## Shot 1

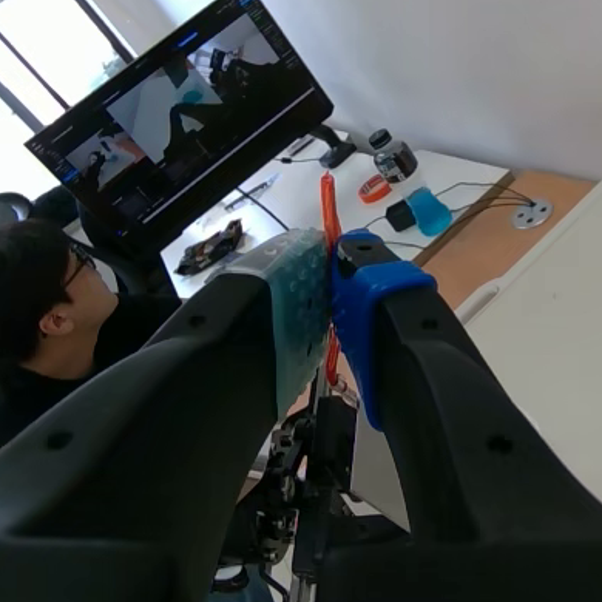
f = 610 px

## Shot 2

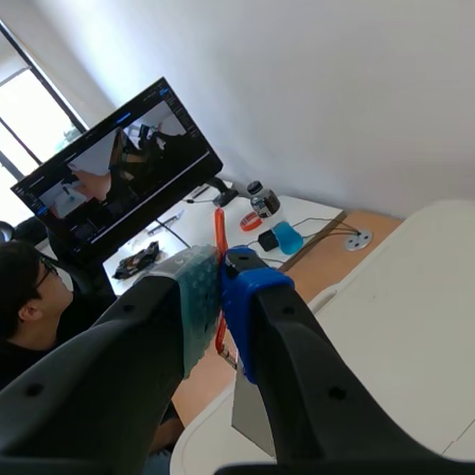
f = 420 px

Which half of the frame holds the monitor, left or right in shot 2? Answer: left
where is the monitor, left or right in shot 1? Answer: left
